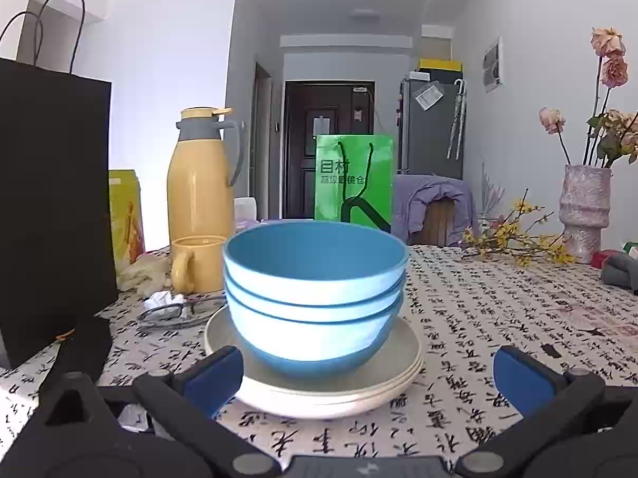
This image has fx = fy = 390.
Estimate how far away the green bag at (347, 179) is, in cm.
87.0
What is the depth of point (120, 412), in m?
0.076
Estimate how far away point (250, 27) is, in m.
3.160
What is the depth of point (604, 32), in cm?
62.9
